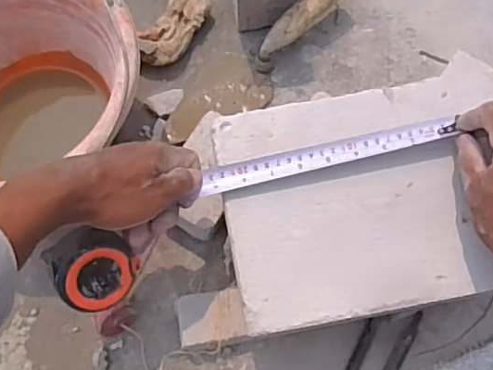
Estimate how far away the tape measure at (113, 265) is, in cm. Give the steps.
Endpoints: (68, 306), (443, 117)
True size ≈ 36.4 cm
Size in the image = sqrt((443 - 68)^2 + (306 - 117)^2) = 420 px
Focal length ≈ 590 px
Depth = focal length * true size / size in the image = 590 * 36.4 / 420 = 51.1 cm
